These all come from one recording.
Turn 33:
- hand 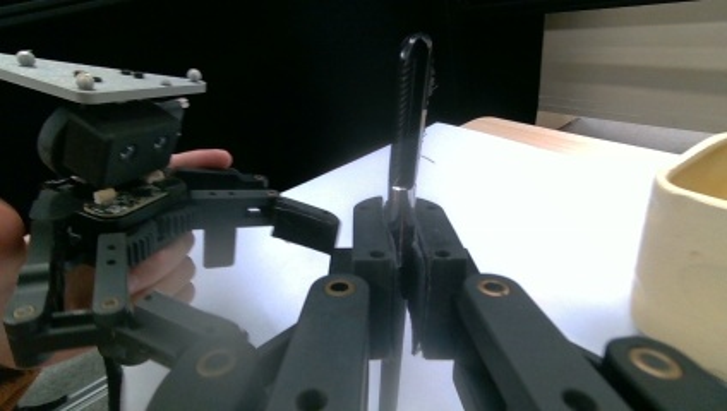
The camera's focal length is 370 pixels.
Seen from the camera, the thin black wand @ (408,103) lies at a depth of 3.2 inches.
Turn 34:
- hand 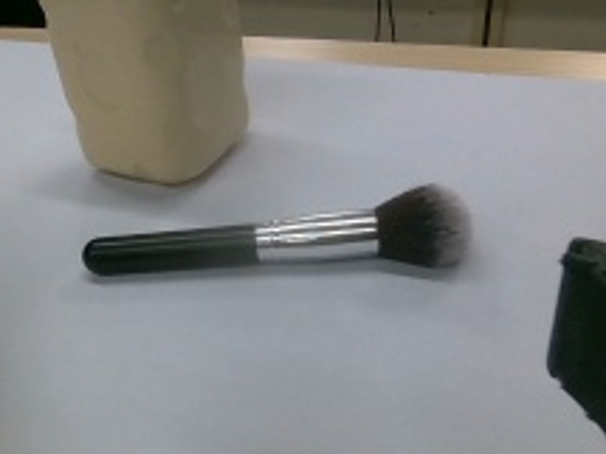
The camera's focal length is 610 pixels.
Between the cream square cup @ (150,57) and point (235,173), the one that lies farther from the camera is point (235,173).
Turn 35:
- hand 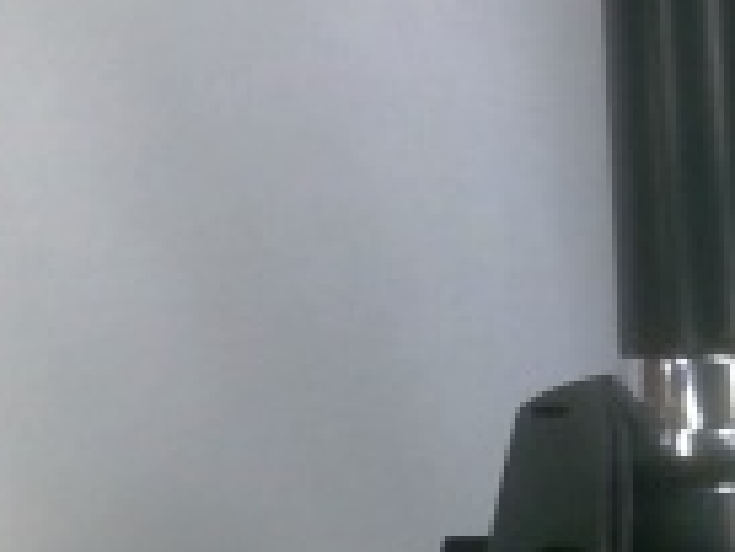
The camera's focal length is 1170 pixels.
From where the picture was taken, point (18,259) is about 6.0 inches away.
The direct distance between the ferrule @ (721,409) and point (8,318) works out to 3.9 inches.
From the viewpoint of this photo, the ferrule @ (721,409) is 3.1 inches away.
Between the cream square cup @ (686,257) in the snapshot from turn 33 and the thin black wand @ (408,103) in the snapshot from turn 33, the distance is 7.2 inches.
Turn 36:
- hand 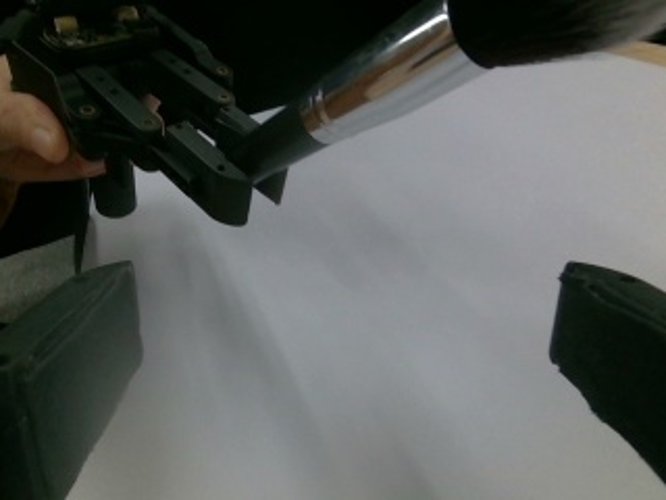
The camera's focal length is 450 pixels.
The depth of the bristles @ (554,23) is 3.0 inches.
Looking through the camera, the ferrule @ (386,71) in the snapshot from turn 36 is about 4.2 inches away.
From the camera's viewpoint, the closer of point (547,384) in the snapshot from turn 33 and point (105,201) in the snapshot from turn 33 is point (547,384) in the snapshot from turn 33.
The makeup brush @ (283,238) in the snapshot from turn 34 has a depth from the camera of 10.2 inches.
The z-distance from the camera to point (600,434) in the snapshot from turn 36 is 6.8 inches.
